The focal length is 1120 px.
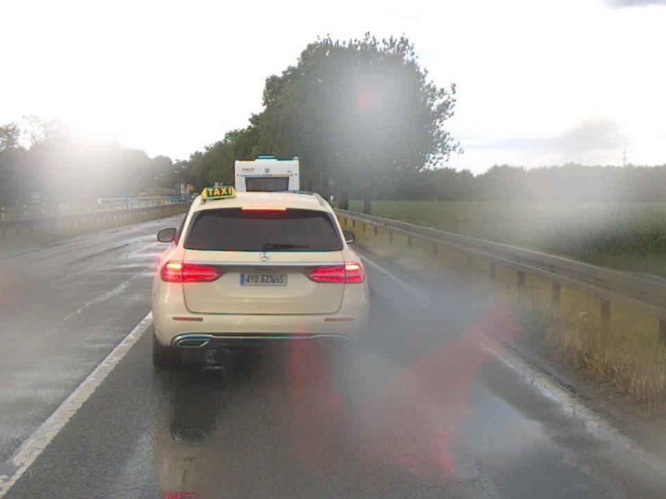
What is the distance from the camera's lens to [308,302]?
8729 millimetres

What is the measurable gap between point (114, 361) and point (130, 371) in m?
0.80

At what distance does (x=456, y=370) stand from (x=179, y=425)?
7.09 ft

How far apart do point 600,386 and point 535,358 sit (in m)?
1.55

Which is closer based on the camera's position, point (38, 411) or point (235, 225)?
point (38, 411)

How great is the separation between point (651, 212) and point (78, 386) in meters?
27.8

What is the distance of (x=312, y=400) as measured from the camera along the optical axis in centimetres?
839

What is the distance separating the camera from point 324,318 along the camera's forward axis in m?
8.67

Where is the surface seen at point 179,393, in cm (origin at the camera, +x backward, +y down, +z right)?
(-854, 104, -116)

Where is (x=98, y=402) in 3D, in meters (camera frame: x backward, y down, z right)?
(-8.21, 1.06, -1.70)

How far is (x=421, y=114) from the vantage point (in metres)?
69.1

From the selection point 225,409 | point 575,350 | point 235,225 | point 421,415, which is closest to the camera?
point 421,415

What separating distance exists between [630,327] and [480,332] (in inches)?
69.0

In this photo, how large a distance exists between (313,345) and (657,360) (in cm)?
281

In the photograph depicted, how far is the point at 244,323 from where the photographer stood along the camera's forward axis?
8.55m

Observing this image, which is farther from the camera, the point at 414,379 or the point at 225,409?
the point at 414,379

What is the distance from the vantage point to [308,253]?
8.73 m

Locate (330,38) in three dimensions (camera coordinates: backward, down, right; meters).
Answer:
(-70.46, -12.74, -0.14)

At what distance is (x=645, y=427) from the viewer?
749 centimetres

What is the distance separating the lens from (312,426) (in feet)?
28.3

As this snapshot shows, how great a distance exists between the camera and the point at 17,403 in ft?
26.7

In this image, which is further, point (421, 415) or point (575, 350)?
point (575, 350)

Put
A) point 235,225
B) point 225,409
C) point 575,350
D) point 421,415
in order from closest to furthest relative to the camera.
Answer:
point 421,415, point 225,409, point 235,225, point 575,350
